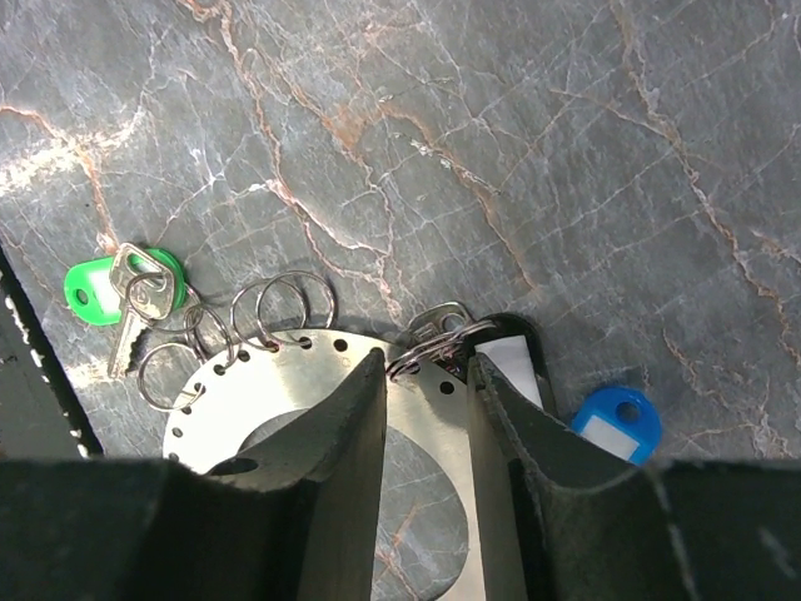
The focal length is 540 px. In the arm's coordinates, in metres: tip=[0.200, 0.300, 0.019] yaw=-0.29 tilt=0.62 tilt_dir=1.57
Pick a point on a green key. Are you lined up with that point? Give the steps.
Green key: pixel (93, 299)
Where the gripper would land if lowered vertically: (434, 346)
Offset right in the image: about -0.119 m
Offset up in the image: about 0.007 m
Image right, in the arm's axes = (cos(yaw), sin(yaw)) = (cos(-0.29), sin(-0.29)) = (0.958, -0.286)
Image up, in the arm's axes = (-sin(yaw), cos(yaw)) = (0.286, 0.958)
Move = offset right * image right + offset up * image up = -0.119 * (0.958, -0.286) + 0.007 * (0.286, 0.958) = (-0.112, 0.041) m
New position = tip + move = (0.200, 0.300) + (-0.112, 0.041) = (0.088, 0.341) m
Length of the move = sqrt((-0.112)^2 + 0.041^2) = 0.119 m
Lined up (within 0.02 m)? 0.119 >= 0.02, so no
